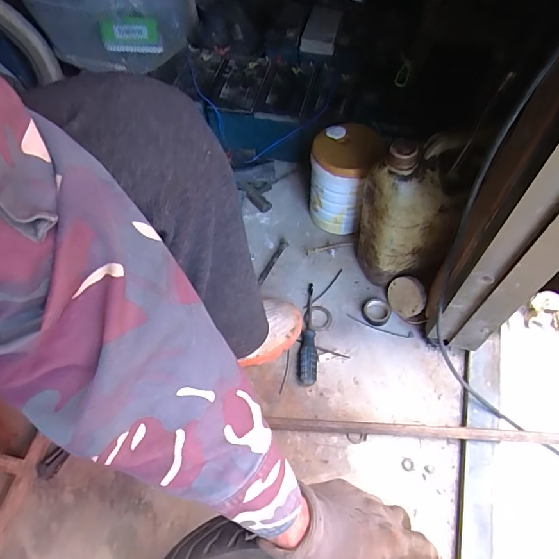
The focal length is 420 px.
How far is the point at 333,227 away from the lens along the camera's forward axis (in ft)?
2.73

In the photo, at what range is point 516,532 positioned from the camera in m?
0.57

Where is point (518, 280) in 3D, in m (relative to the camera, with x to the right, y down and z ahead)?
(0.274, 0.001, 0.484)

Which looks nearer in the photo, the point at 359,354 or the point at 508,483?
the point at 508,483

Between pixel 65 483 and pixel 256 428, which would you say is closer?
pixel 256 428

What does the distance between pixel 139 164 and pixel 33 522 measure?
58.5cm

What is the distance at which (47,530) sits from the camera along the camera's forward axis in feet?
1.94

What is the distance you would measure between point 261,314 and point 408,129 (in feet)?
1.55

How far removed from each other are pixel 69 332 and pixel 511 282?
0.46 metres

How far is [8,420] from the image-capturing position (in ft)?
2.24

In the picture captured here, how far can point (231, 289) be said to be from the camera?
1.602 feet

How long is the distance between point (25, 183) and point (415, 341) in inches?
24.90

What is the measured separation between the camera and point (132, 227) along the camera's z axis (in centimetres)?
28.0

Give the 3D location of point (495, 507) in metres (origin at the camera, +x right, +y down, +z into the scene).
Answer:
(0.295, 0.311, 0.575)

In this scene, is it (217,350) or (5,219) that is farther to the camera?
(217,350)

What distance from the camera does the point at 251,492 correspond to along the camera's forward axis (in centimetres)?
31.9

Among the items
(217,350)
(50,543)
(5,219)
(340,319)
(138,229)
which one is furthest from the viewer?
(340,319)

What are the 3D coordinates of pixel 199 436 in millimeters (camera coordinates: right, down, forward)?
(-57, 112, 301)

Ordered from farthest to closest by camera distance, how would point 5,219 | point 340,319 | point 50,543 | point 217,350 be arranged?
point 340,319
point 50,543
point 217,350
point 5,219

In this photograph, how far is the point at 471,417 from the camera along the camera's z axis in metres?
0.63

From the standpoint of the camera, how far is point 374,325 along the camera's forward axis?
0.74 meters

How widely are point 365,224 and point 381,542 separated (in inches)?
18.56
